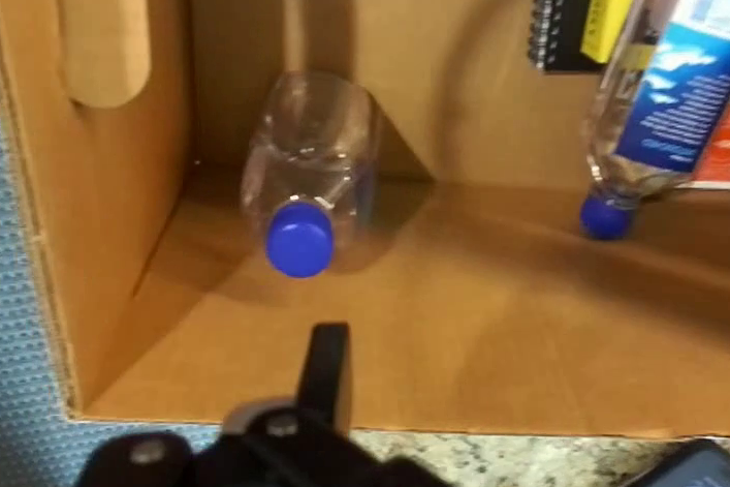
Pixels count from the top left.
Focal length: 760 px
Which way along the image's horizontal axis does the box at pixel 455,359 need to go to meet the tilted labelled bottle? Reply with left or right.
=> right
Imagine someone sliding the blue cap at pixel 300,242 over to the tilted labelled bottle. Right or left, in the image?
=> right
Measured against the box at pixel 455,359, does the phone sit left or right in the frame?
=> right
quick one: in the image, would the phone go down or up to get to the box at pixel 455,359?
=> up
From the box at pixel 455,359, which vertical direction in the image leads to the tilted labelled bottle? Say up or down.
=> up
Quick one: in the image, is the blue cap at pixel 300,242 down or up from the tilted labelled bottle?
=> down
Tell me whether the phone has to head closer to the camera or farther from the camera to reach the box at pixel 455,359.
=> closer
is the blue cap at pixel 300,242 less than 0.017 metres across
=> no
